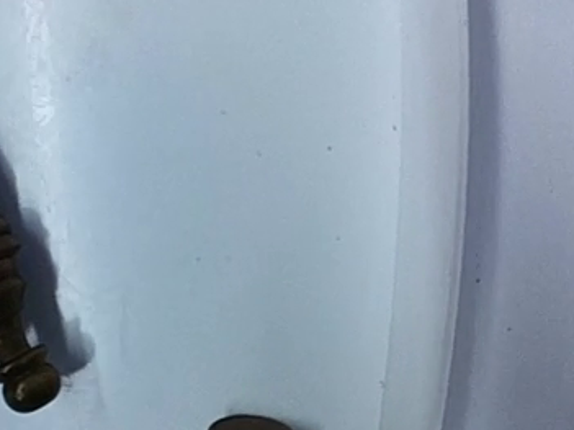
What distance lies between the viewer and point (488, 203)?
0.327 ft

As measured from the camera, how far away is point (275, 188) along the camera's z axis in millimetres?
98

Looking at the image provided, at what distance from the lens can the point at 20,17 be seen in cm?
9.5

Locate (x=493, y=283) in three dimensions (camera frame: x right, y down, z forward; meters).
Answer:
(0.039, 0.012, 0.101)

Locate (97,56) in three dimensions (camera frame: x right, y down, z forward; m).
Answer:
(-0.034, -0.030, 0.096)

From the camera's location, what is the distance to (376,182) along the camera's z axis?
0.099 meters

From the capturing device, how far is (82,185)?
0.319 ft

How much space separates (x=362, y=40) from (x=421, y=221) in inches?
1.34

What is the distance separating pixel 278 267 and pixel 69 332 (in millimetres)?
42

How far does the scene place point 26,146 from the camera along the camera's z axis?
9.6cm

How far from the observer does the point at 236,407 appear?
0.101 m

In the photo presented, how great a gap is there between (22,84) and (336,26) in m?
0.059

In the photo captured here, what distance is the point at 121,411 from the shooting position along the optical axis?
0.329ft

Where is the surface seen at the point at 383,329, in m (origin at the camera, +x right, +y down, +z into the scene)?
(0.018, 0.021, 0.101)

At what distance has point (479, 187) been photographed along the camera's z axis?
0.326 ft

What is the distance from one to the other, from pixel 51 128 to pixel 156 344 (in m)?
0.045

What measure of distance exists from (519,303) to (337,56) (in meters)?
0.057

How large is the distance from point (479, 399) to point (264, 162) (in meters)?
0.062
